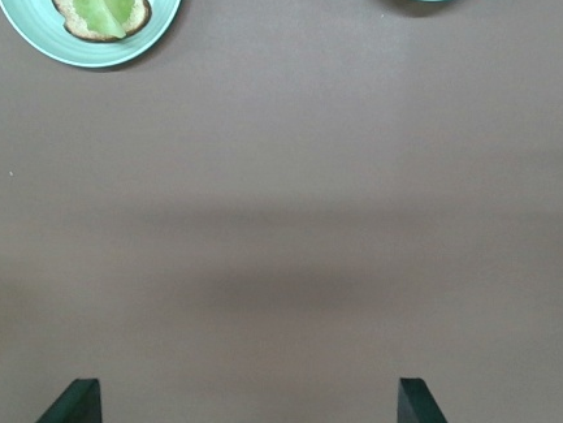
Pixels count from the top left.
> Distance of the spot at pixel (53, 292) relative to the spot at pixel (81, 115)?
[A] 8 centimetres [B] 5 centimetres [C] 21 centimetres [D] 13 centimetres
C
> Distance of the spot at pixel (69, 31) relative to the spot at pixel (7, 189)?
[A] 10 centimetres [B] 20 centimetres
B
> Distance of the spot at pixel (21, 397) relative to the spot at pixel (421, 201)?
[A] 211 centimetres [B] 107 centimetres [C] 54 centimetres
C
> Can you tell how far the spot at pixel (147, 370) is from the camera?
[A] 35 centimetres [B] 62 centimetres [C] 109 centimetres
B
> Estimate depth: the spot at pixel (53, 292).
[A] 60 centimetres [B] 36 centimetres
A
